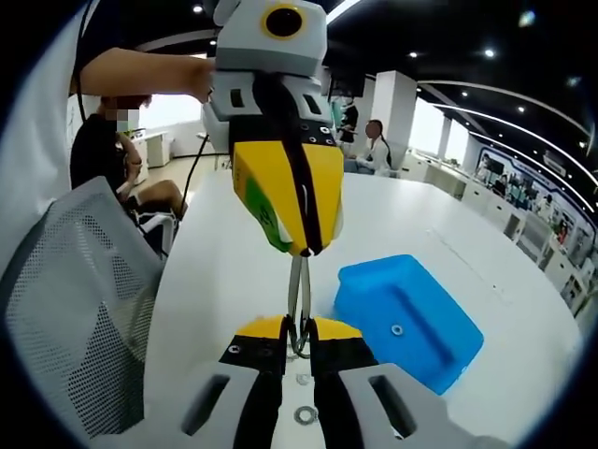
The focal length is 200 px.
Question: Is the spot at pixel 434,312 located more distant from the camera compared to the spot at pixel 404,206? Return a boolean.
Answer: false

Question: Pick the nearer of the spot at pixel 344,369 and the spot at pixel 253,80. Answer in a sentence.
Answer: Between the spot at pixel 344,369 and the spot at pixel 253,80, the one more in the foreground is the spot at pixel 344,369.

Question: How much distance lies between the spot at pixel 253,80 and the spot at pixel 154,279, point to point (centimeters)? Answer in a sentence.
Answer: The distance from the spot at pixel 253,80 to the spot at pixel 154,279 is 26.6 cm.

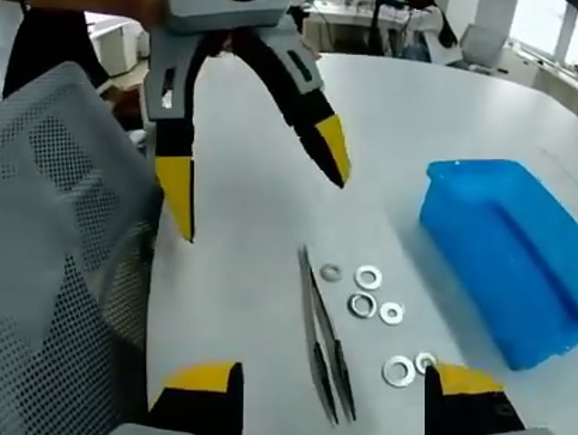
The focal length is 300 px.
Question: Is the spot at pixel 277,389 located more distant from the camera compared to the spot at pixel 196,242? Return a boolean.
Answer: false

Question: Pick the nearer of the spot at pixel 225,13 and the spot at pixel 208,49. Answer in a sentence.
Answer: Between the spot at pixel 225,13 and the spot at pixel 208,49, the one more in the foreground is the spot at pixel 225,13.

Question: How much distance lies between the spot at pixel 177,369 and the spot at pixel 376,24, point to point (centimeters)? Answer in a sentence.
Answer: The distance from the spot at pixel 177,369 to the spot at pixel 376,24 is 222.0 cm.

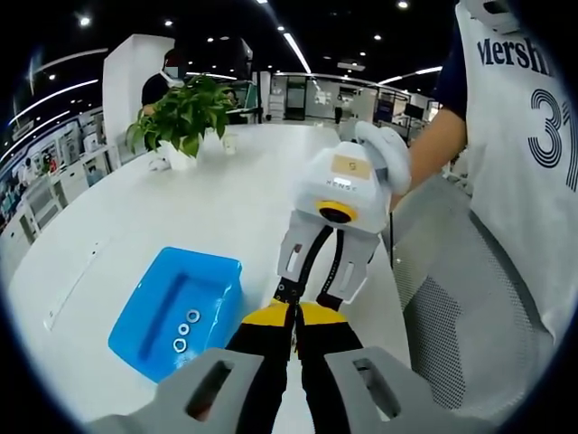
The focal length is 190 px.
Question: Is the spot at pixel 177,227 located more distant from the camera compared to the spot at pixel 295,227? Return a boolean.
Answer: true

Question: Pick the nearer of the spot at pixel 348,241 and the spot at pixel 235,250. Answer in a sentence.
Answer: Between the spot at pixel 348,241 and the spot at pixel 235,250, the one more in the foreground is the spot at pixel 348,241.

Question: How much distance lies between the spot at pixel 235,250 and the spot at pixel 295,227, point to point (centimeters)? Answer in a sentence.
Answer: The distance from the spot at pixel 235,250 to the spot at pixel 295,227 is 16.1 cm.

